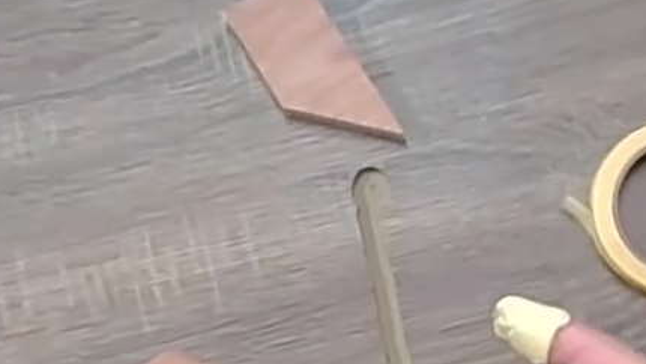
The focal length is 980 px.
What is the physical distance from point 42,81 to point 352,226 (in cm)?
21.6

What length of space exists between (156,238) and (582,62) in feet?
0.935

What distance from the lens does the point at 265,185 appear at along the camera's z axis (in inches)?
23.96

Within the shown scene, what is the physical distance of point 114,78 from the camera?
24.66 inches

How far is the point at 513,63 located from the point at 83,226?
0.285 m

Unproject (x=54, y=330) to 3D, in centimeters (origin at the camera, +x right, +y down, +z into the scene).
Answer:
(-16.0, 8.8, 60.4)

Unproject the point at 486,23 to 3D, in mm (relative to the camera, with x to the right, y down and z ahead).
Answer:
(104, -101, 615)

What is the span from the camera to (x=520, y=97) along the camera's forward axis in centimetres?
60.2

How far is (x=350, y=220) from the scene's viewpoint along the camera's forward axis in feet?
1.977

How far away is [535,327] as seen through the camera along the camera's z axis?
0.268 meters

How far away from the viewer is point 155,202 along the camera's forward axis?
0.613 metres

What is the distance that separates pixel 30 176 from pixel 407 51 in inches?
9.71

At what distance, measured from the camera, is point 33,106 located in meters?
0.626

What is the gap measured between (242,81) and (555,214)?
21.0 cm

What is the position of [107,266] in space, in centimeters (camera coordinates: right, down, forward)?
(-13.1, 5.1, 60.8)

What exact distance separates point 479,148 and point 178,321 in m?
0.211

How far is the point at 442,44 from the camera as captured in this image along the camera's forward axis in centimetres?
61.4

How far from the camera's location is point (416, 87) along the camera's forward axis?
1.993 ft
